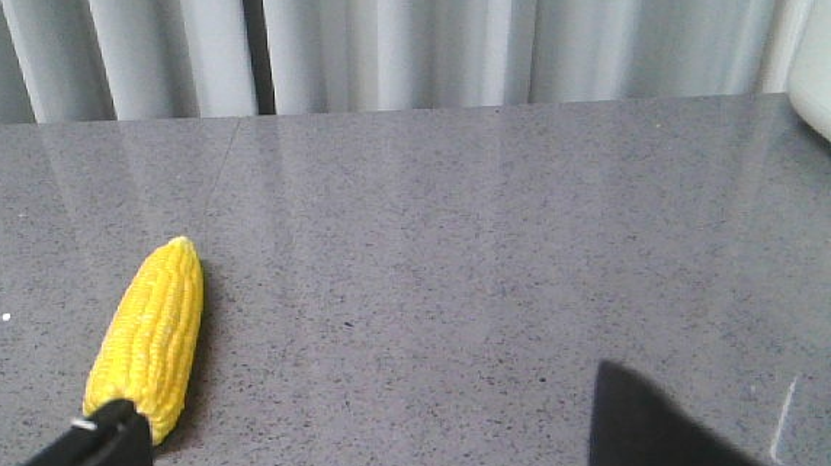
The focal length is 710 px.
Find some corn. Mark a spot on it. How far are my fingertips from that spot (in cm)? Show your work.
Where the fingertips would meet: at (380, 444), depth ≈ 11.7 cm
Corn: at (141, 366), depth ≈ 36.7 cm
Ahead = object depth - fingertip depth = 36.7 - 11.7 = 25.0 cm
Right of the fingertips ≈ -11.6 cm
Down from the fingertips ≈ 2.8 cm
Distance = √(ahead² + right² + down²) = √(25.0² + (-11.6)² + 2.8²) = 27.7 cm
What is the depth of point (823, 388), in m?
0.400
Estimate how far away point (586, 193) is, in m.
0.598
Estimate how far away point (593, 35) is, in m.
0.743
